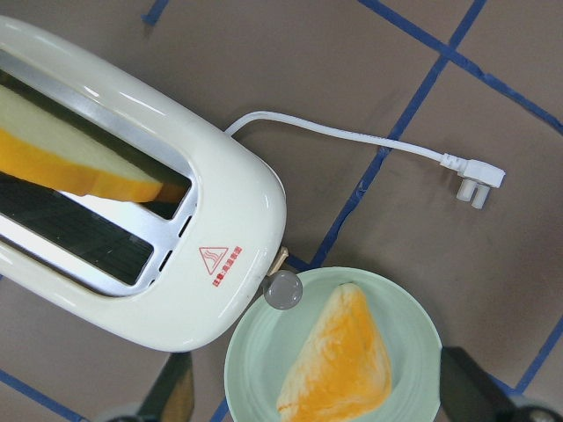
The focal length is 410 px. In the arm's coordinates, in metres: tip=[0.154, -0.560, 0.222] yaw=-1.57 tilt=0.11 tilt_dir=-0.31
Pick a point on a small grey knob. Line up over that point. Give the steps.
Small grey knob: at (282, 286)
Going straight down, the gripper lands at: (298, 305)
Gap right in the picture ≈ -0.010 m
Gap up in the picture ≈ 0.012 m
Picture right, in the arm's axes = (cos(yaw), sin(yaw)) = (cos(-1.57), sin(-1.57)) = (0.001, -1.000)
Picture up, in the arm's axes = (-sin(yaw), cos(yaw)) = (1.000, 0.001)
Move = gap right × picture right + gap up × picture up = -0.010 × (0.001, -1.000) + 0.012 × (1.000, 0.001) = (0.012, 0.010) m
New position = tip + move = (0.154, -0.560) + (0.012, 0.010) = (0.166, -0.550) m
Distance to move = √(0.012² + 0.010²) = 0.016 m
Lined up to begin with (within 0.02 m)? 0.016 < 0.02, so yes
